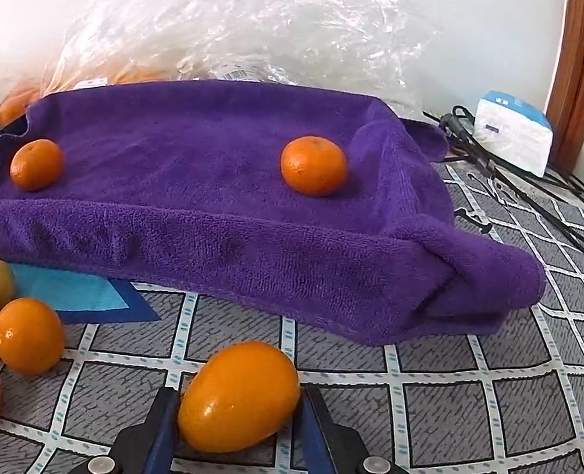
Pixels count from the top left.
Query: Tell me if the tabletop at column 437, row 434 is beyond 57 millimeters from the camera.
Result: yes
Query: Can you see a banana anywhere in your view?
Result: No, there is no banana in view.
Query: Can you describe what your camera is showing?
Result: My gripper is at an orange fruit on a grey checked surface, with more orange fruits around, two of them on a purple towel, and clear plastic, cables and a white and blue object behind.
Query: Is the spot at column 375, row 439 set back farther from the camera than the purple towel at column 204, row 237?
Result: no
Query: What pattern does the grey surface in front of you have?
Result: It has a grid of pale lines dividing it into squares with dark streaks.
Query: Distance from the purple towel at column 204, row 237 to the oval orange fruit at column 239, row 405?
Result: ~69 millimeters
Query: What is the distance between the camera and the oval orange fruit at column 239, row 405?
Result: ~92 millimeters
